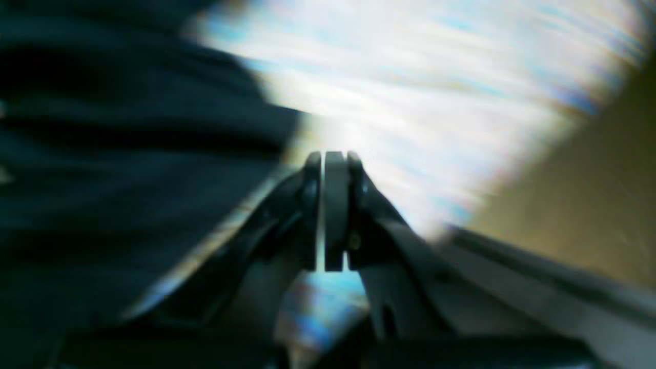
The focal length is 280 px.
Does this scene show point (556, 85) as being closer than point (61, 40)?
No

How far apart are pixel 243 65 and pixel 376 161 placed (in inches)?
2.65

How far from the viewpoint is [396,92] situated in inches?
4.85

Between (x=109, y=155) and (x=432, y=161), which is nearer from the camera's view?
(x=109, y=155)

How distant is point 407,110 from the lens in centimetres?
12.6

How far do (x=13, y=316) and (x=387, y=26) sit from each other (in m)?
0.181

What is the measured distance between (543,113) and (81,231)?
0.683ft

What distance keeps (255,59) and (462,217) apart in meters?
0.118

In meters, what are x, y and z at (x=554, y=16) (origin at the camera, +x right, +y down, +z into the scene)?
(0.103, -0.080, 0.128)

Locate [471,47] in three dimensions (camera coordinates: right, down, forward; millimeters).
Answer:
(61, -62, 124)

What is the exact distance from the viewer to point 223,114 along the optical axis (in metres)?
0.111

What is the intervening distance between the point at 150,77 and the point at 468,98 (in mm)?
134

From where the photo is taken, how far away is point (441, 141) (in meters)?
0.132

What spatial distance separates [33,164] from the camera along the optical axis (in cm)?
9.7

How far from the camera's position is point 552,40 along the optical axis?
0.130 m

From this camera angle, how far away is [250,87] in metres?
0.112

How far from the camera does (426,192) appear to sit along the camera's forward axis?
13.5 centimetres

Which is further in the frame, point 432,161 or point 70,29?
point 432,161

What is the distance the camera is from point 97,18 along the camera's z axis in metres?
0.091

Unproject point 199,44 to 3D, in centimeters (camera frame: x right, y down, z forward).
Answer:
(-5.0, -5.3, 10.2)

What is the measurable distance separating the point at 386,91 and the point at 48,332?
163mm
